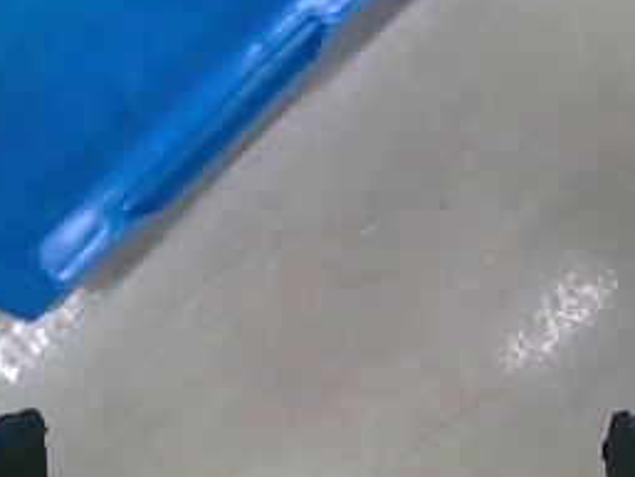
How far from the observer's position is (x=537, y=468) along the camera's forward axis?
322mm

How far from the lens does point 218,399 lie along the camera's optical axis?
1.046 ft

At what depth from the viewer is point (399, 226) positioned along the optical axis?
0.32m

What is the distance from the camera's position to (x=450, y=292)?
31.9cm

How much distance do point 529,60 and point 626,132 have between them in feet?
0.13

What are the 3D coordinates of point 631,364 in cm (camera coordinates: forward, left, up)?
(32.1, -10.7, -4.3)

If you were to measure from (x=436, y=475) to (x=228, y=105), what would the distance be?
0.14 meters

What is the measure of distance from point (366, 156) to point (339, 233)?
0.087ft

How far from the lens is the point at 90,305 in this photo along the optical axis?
0.32 meters

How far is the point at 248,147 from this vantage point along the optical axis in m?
0.32

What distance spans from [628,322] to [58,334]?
0.622 ft

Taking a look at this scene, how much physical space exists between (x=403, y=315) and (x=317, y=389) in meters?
0.04

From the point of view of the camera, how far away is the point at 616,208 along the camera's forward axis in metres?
0.32

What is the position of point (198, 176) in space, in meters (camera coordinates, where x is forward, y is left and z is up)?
(0.316, 0.038, 0.020)

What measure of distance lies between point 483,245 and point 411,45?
0.07m

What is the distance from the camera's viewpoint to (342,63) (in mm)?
316

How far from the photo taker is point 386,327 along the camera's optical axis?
31.9 cm

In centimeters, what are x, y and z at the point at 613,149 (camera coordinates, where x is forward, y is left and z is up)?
(31.8, -9.9, 3.0)
